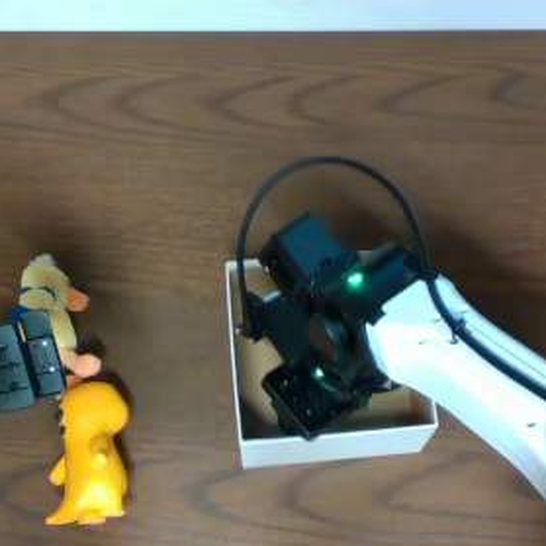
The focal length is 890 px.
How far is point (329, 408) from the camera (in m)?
0.76
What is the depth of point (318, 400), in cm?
75.0
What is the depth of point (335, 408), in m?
0.76
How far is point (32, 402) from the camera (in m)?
0.66
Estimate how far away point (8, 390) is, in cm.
66.0
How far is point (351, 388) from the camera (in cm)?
72.4
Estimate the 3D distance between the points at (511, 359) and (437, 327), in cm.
5.4
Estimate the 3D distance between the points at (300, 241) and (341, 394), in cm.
13.6
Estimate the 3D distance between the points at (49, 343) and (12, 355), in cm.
3.1
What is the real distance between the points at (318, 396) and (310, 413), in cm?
1.7
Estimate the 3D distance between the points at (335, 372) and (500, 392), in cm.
21.1
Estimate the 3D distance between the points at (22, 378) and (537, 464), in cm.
36.8
